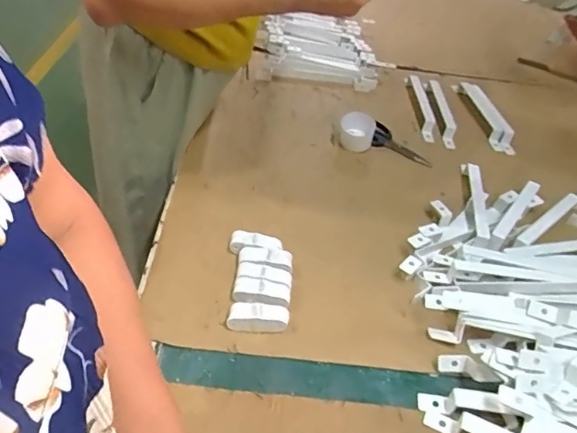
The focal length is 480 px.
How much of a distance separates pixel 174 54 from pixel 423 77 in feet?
2.287

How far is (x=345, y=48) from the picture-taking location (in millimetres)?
1284

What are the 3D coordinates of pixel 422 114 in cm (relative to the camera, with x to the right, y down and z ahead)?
(29.4, -22.3, 106.5)

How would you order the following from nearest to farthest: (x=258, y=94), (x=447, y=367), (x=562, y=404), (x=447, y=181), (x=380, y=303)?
1. (x=562, y=404)
2. (x=447, y=367)
3. (x=380, y=303)
4. (x=447, y=181)
5. (x=258, y=94)

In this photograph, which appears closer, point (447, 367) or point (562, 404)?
point (562, 404)

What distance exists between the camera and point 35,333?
0.666ft

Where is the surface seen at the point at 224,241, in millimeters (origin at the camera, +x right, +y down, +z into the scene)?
(-101, 40, 748)

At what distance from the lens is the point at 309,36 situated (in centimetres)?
134.5

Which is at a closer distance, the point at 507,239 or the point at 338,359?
the point at 338,359

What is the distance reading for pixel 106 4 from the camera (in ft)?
1.827

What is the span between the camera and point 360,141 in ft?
3.127

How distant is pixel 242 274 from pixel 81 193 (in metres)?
0.319

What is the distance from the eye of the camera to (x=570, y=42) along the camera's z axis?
1188mm

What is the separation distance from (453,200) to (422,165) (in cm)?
11.0

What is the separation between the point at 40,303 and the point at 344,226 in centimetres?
63.8

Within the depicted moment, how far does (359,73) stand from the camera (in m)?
1.137

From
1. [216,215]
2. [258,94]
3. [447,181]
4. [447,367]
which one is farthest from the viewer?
[258,94]

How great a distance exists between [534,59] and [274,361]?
1.173 metres

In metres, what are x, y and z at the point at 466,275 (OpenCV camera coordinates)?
(0.255, 0.085, 0.702)

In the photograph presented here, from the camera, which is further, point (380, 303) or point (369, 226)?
point (369, 226)

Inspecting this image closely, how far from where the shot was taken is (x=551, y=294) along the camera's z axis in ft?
2.226

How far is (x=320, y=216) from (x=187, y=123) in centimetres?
28.4

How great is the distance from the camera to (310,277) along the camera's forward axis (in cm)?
71.6
